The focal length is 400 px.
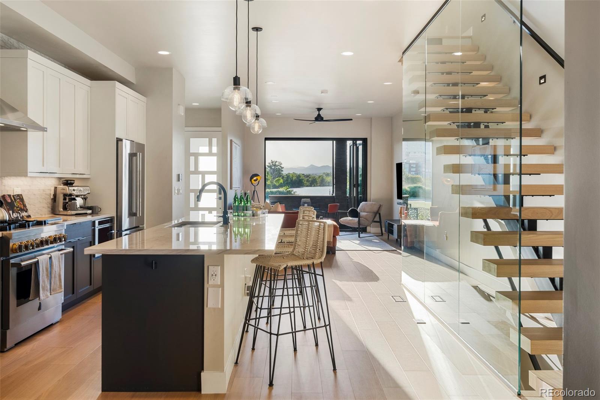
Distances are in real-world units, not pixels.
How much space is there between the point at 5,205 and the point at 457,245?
4.06 metres

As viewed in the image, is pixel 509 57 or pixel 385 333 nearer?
pixel 509 57

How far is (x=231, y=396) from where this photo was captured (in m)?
2.34

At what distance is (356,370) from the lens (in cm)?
271

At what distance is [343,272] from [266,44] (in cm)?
325

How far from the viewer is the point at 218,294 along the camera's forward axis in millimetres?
2367

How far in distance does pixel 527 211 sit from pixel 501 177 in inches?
14.9

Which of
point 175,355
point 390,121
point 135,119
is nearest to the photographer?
point 175,355

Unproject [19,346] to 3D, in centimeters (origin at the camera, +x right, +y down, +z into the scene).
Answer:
(-221, 115, 313)

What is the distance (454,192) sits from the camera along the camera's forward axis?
3.37 metres

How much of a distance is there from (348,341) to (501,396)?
1.16 metres

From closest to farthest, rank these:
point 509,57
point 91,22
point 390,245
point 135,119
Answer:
point 509,57 → point 91,22 → point 135,119 → point 390,245

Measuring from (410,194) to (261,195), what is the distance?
6287 millimetres

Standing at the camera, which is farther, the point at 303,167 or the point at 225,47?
the point at 303,167

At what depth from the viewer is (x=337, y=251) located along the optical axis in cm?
769

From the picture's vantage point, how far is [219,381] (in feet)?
7.79

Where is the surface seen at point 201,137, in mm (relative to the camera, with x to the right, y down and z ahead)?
(-2211, -1406, 8914)

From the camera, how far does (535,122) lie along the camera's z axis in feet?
11.8

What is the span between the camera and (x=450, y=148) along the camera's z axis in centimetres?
341

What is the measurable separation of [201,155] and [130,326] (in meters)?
6.85

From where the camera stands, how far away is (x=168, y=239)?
8.24ft

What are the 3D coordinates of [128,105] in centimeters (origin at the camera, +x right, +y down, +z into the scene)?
(-223, -123, 518)

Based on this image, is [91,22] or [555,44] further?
[91,22]
